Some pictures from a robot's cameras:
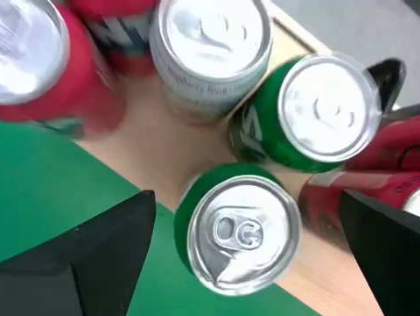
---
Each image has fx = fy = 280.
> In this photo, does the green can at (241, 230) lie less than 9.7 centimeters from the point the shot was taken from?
No.
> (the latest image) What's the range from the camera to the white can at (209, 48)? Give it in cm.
13.2 centimeters.
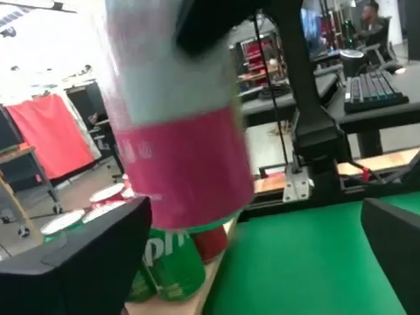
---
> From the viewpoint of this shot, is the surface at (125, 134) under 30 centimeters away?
Yes.
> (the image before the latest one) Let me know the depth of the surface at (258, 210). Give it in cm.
13.3 centimeters.
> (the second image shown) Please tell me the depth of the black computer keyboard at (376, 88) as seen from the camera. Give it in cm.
82.8 centimeters.
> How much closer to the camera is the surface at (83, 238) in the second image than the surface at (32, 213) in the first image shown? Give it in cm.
20.6 centimeters.
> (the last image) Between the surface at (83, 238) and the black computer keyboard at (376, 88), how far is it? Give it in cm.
95.8 centimeters.
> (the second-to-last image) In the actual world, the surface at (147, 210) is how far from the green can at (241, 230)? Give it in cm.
5.3 centimeters.
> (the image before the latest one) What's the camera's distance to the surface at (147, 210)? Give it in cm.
9.6 centimeters.
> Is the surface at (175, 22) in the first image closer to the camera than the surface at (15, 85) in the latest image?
Yes.
